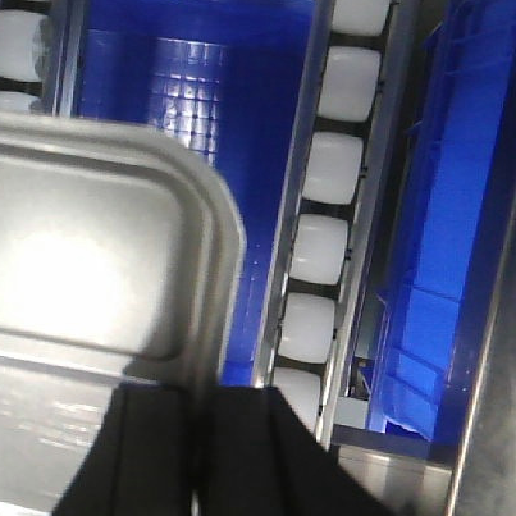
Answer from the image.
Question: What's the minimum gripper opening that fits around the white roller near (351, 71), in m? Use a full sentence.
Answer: To grasp the white roller near (351, 71), the gripper must open about 0.022 m.

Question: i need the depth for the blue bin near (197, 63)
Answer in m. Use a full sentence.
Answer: Looking through the camera, the blue bin near (197, 63) is about 0.811 m away.

